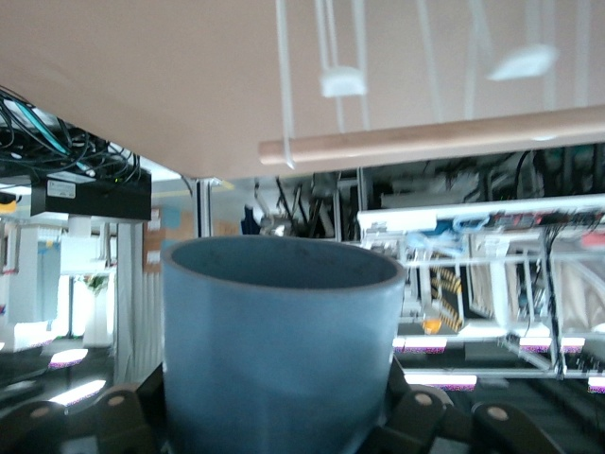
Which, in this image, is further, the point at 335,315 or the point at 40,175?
the point at 40,175

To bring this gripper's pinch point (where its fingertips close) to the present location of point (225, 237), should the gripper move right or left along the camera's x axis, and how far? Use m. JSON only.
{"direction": "left", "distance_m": 0.020}

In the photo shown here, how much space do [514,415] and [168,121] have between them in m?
0.60

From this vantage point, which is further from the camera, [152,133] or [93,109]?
[152,133]

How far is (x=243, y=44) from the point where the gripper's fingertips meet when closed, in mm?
355

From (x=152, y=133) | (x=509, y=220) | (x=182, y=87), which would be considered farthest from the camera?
(x=509, y=220)

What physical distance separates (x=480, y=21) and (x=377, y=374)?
1.335 ft

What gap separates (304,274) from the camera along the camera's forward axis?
0.490ft

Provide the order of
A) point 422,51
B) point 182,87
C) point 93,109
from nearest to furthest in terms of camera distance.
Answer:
point 422,51 → point 182,87 → point 93,109

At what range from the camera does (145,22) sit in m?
0.35

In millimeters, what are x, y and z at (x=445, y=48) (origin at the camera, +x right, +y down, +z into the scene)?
(161, -210, 418)

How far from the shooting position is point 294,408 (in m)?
0.09

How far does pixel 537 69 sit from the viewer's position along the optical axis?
1.551ft

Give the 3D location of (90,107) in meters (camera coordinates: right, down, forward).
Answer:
(-0.309, -0.177, 0.521)

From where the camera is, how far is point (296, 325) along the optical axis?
0.274 feet

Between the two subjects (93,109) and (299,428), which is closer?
(299,428)

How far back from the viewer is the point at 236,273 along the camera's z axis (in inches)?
5.64

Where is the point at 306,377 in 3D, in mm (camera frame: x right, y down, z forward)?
(0, 35, 86)

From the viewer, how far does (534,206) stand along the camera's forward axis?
6.186 feet

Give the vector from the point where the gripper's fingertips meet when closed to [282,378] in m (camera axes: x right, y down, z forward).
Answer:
(0.005, -0.028, -0.079)

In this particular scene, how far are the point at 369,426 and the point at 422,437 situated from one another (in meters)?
0.02

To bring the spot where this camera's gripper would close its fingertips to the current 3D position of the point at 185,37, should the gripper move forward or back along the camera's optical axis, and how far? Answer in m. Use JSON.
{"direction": "forward", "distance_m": 0.213}

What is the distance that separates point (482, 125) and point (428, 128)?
0.091 ft

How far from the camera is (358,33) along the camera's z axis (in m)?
0.39

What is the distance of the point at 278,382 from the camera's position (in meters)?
0.09

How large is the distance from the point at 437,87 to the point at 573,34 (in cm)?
15.6

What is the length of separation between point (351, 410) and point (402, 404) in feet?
0.07
